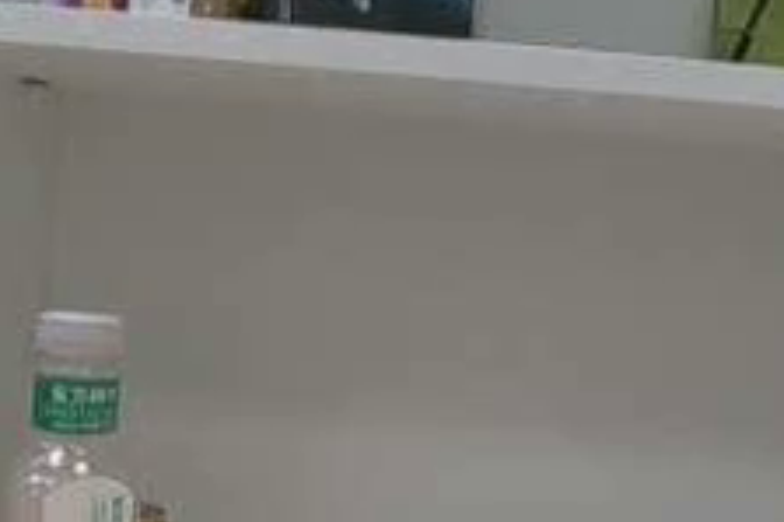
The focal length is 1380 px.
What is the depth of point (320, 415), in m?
0.858
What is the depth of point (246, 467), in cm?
86.3
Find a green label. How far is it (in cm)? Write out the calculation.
Pixel: (68, 404)
Opposite edges: (33, 404), (120, 404)
Apparent size = 120 - 33 = 87 px
Real size ~ 4.0 cm
Distance = focal length * real size / apparent size = 1380 * 4.0 / 87 = 63.4 cm
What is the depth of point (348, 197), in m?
0.844
